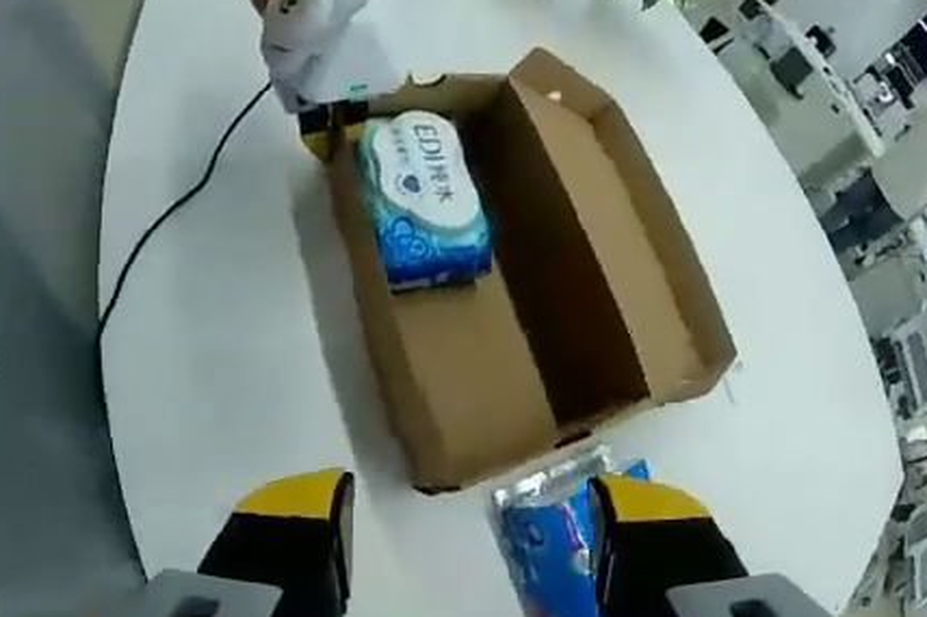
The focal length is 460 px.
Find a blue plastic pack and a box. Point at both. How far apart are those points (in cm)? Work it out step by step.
Blue plastic pack: at (425, 211), depth: about 31.2 cm
Box: at (592, 323), depth: about 32.2 cm
Offset in the image plane: about 14.4 cm
Depth offset = 32.2 - 31.2 = 1.0 cm
Distance = sqrt(offset in the image plane^2 + depth offset^2) = sqrt(14.4^2 + 1.0^2) = 14.4 cm
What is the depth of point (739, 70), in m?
3.113
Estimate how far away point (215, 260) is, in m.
0.303
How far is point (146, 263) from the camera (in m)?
0.280
